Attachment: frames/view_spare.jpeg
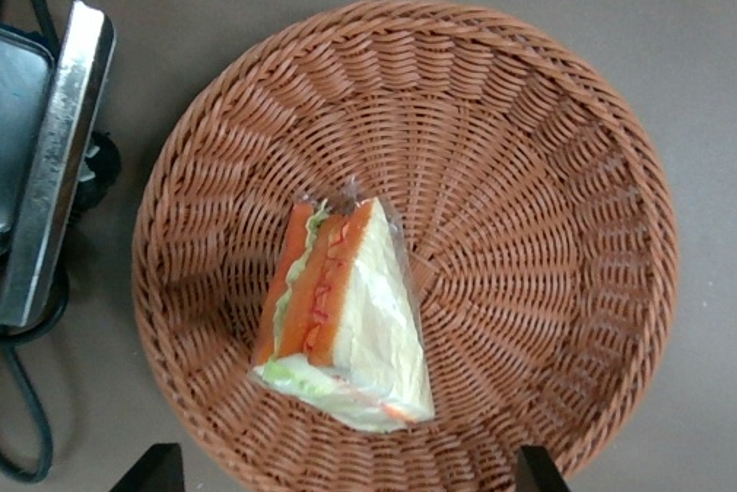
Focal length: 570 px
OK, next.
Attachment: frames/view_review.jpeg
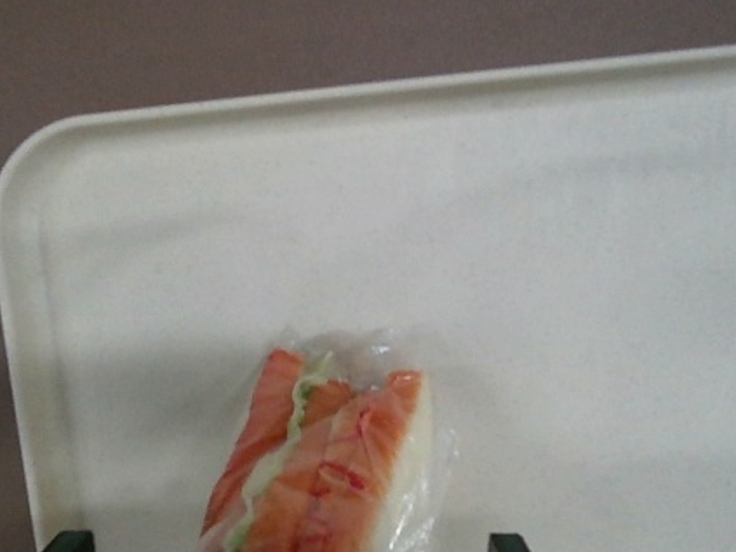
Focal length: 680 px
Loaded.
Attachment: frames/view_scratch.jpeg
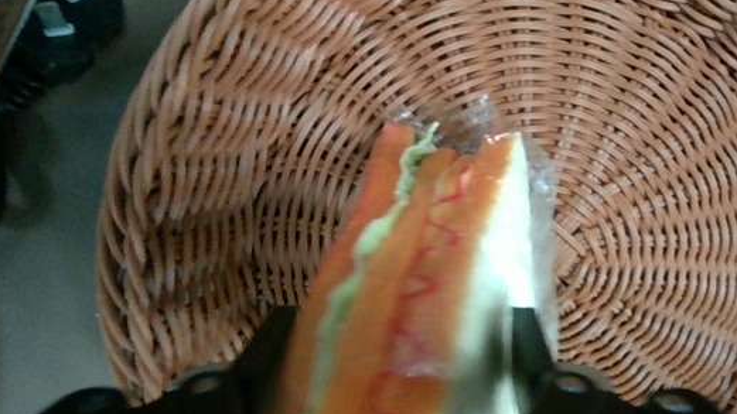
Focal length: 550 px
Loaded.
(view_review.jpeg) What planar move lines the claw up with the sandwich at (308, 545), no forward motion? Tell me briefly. I'd say 0.3 cm to the right and 0.5 cm up.
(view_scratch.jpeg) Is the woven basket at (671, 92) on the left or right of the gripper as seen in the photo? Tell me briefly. Right.
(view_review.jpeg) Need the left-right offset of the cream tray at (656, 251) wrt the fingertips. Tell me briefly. 11.2 cm to the right to line up with the cream tray at (656, 251).
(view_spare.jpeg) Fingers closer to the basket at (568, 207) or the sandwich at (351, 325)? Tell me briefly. The nearer one: the sandwich.
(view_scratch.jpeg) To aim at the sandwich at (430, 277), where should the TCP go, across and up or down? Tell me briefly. Just 0.8 cm to the right and 2.6 cm up.
